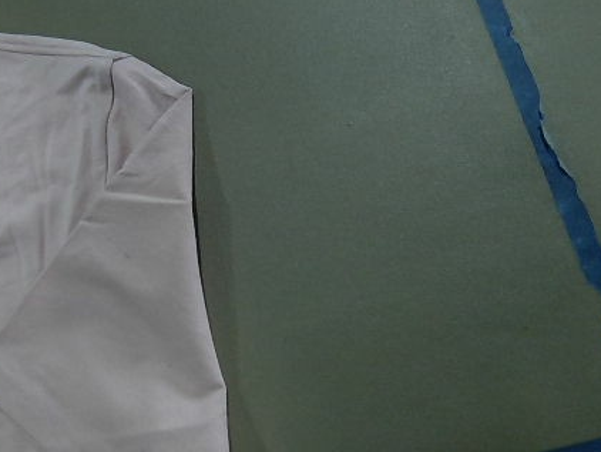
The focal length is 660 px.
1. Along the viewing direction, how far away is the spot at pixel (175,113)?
0.327 m
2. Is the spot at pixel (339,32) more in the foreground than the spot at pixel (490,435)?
no
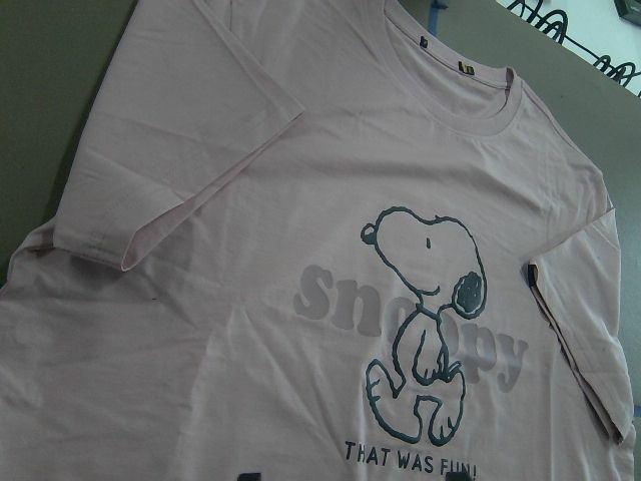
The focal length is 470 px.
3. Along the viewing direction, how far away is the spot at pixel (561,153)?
0.483 m
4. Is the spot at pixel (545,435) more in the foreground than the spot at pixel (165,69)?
no
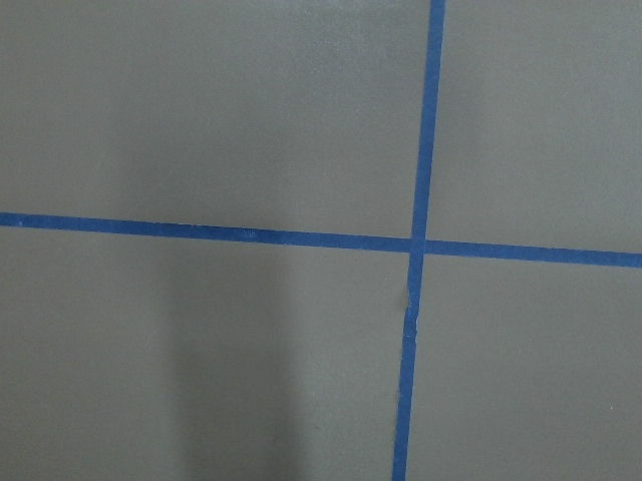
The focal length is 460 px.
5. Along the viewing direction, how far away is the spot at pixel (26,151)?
0.334 m
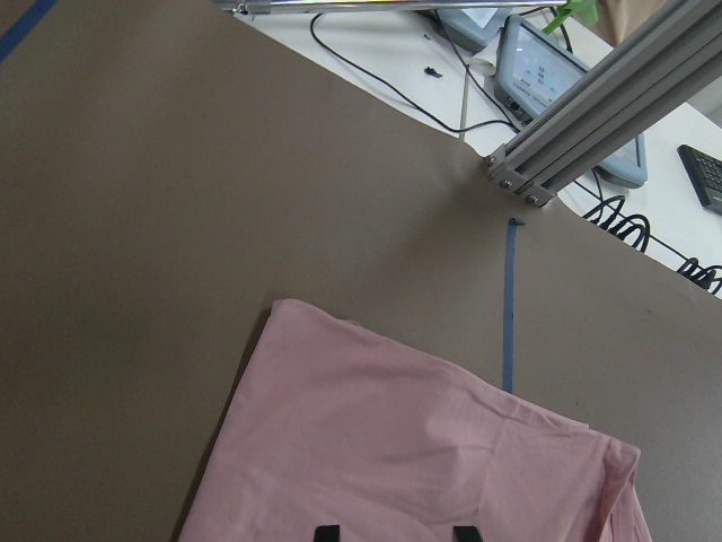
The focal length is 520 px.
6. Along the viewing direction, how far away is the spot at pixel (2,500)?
0.226 m
